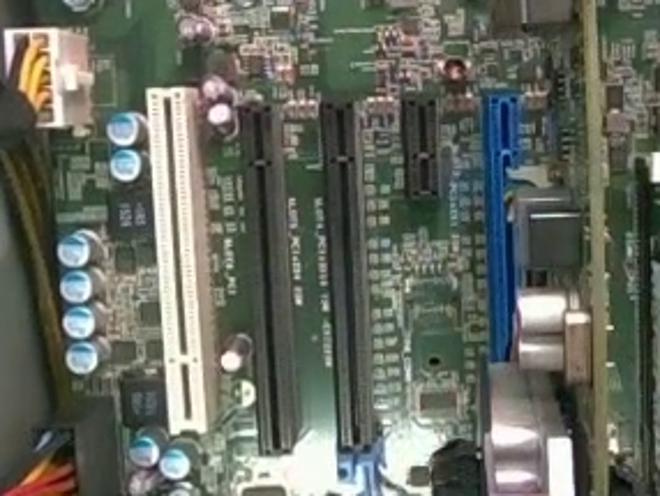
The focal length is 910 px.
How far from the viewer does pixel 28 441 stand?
240 millimetres

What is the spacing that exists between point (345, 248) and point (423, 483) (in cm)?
6.7

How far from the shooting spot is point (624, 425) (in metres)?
0.24

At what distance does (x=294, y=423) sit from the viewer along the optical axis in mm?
245

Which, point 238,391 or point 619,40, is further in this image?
point 238,391

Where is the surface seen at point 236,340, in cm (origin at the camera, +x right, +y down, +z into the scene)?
(-2.3, 2.3, 24.2)

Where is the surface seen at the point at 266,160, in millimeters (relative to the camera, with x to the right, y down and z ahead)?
(-15, -22, 232)

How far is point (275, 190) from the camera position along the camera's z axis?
0.23 metres

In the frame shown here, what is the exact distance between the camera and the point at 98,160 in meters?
0.24

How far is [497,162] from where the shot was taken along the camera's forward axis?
229mm

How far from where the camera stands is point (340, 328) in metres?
0.23

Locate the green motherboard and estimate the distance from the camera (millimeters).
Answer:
(441, 372), 240 millimeters

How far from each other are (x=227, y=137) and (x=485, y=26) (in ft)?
0.23

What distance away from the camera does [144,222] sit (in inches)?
9.45

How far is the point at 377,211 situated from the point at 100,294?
7.4 cm

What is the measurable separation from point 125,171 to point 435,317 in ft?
0.28
